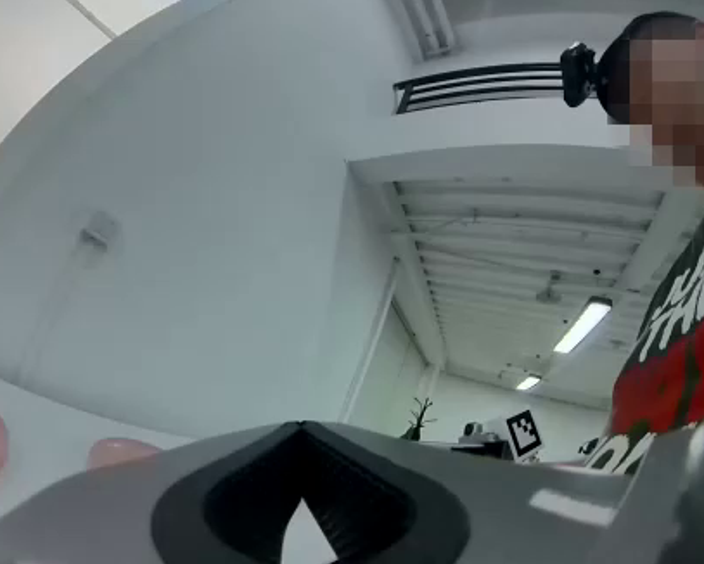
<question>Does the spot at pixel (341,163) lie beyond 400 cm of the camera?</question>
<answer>no</answer>
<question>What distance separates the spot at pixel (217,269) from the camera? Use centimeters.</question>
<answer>The spot at pixel (217,269) sits about 87.9 cm away.</answer>
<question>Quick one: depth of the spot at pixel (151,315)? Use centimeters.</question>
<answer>Approximately 66.9 cm.</answer>
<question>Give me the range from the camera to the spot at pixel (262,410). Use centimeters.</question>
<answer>Looks like 114.0 cm.</answer>
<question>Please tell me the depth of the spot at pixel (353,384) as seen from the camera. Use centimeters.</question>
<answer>Roughly 200.2 cm from the viewpoint.</answer>
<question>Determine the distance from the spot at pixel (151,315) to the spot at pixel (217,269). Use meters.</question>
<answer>Just about 0.294 m.</answer>
